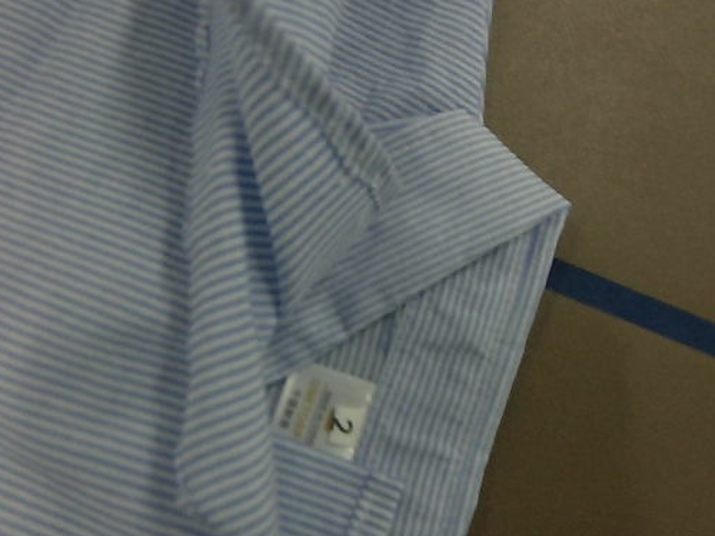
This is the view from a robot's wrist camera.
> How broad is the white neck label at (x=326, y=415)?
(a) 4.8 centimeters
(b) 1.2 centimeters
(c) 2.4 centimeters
c
